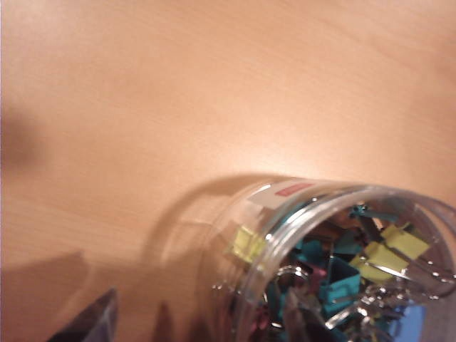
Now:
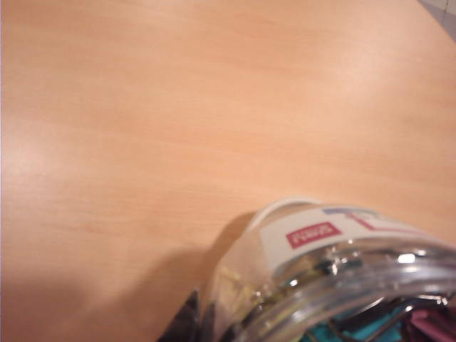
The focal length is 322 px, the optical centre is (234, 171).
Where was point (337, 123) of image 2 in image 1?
out of view
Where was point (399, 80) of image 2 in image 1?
out of view
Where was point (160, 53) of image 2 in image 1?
out of view
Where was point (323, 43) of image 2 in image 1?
out of view
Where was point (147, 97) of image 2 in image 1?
out of view
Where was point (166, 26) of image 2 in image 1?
out of view
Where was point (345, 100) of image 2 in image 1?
out of view
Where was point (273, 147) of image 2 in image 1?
out of view
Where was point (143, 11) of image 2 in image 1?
out of view
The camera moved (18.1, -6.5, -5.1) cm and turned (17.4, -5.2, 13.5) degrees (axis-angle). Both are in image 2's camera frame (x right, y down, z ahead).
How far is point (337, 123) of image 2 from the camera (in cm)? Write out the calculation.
Match in image 1: out of view, so can't triangulate
Depth ≈ 29.5 cm
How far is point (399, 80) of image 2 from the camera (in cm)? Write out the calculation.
Match in image 1: out of view, so can't triangulate
Depth ≈ 32.0 cm
